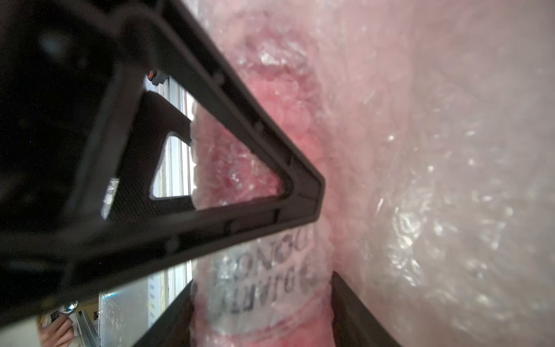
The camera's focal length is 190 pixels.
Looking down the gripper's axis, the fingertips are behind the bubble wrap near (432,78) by 2.3 cm.
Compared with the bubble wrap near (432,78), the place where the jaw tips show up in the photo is lower.
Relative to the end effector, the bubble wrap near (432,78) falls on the right.
